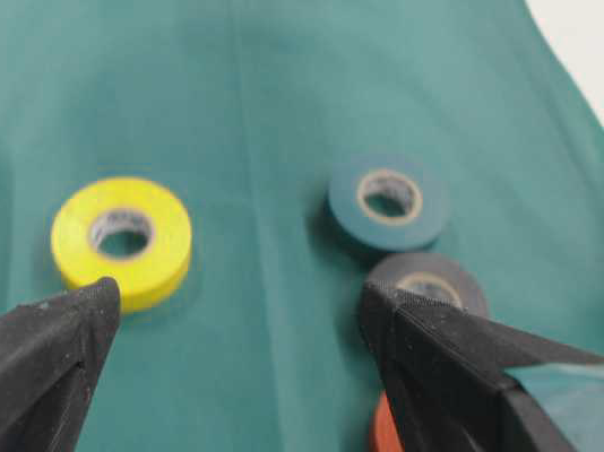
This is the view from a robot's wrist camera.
- From where this photo was taken, how far away is the blue tape roll located at 389,177? Round it.
- About 43 cm
- would the blue tape roll located at 389,177 be more than 12 cm across
Yes or no?
- No
- Not the pixel distance, the real one: how far is the blue tape roll located at 389,177 from the yellow tape roll located at 118,203? Round it.
- About 16 cm
- Distance of the yellow tape roll located at 118,203 from the lens? Round it.
- About 40 cm
